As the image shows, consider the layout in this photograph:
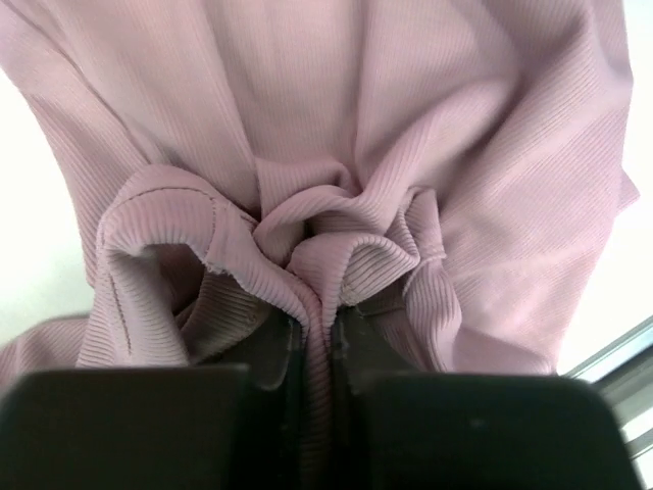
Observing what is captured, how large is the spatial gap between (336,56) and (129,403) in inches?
4.75

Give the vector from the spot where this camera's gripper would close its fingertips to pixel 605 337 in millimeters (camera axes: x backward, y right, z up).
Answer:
(-16, 119, -18)

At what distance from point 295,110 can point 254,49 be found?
0.071ft

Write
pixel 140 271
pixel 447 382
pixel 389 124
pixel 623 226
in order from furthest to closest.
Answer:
pixel 623 226, pixel 389 124, pixel 140 271, pixel 447 382

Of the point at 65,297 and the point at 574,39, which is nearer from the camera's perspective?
the point at 574,39

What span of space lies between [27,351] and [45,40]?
0.359 ft

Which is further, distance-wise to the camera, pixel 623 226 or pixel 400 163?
pixel 623 226

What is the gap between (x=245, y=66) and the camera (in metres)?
0.12

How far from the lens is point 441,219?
5.25 inches

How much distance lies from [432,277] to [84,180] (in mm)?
111

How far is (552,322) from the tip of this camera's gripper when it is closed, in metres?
0.09

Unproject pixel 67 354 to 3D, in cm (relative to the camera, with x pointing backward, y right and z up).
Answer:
(-14.9, -9.9, -4.0)

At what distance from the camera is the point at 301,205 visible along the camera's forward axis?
12.0 cm

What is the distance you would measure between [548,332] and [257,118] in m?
0.13

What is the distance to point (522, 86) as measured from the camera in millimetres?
127

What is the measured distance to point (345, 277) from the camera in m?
0.12

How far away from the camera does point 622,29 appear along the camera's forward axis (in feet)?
0.41

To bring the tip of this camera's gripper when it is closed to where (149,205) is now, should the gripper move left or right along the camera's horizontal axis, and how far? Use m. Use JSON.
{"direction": "left", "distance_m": 0.044}

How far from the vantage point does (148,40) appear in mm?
111

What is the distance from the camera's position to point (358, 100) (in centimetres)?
12.9

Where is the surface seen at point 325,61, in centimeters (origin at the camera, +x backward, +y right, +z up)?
(-12.6, -0.1, 6.0)

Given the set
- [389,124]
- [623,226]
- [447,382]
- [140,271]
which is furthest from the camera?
[623,226]

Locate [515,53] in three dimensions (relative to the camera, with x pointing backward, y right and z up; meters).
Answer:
(-0.126, 0.060, 0.062)

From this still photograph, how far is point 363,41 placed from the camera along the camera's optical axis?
4.92 inches

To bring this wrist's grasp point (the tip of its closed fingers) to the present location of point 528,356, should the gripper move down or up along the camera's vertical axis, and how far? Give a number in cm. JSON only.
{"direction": "down", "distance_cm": 2.1}

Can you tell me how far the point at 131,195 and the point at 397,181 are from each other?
74 millimetres

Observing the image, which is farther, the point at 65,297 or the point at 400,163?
the point at 65,297
